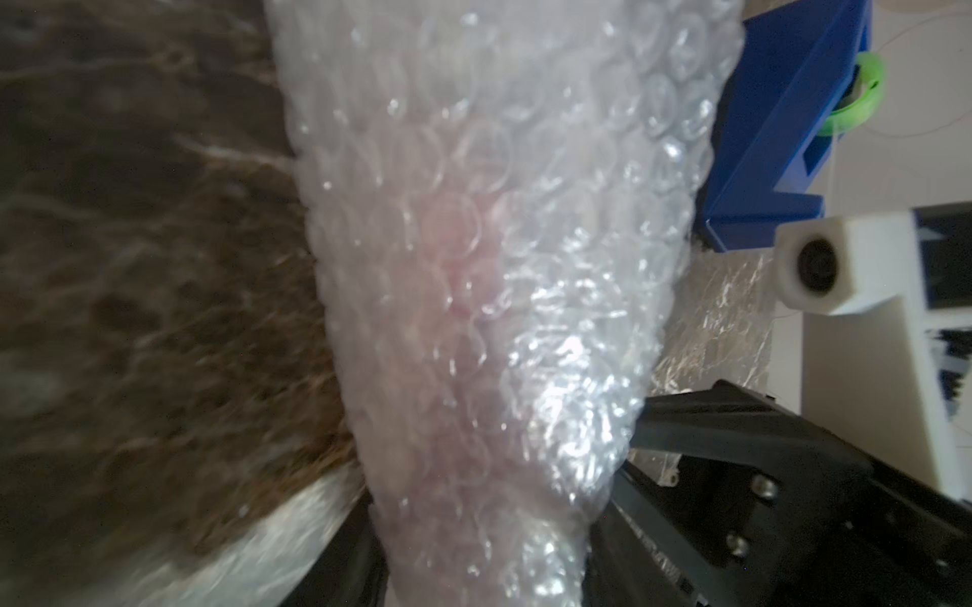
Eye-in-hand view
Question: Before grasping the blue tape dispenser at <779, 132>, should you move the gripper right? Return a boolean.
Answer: true

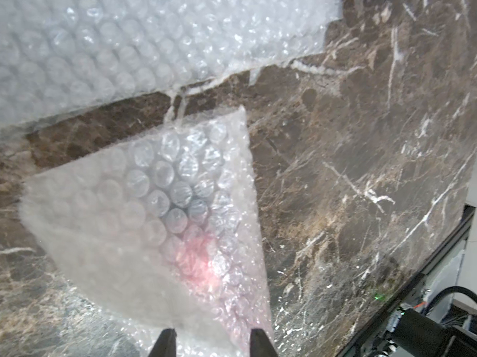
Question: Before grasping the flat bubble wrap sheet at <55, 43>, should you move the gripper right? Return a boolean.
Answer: false

